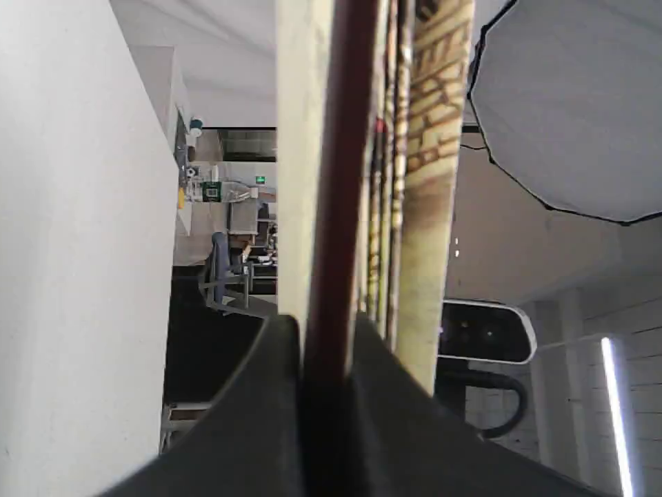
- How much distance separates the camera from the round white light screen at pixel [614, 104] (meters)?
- Approximately 1.90 m.
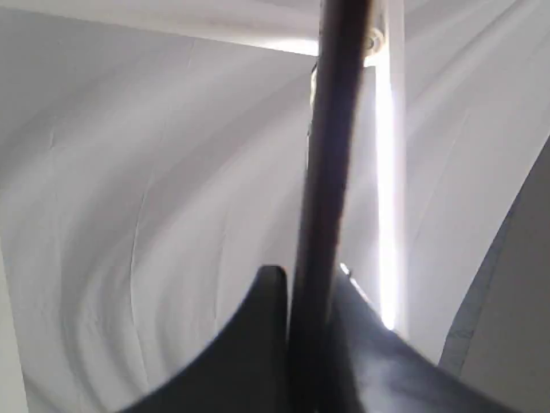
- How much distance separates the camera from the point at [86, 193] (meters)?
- Approximately 1.43 m.
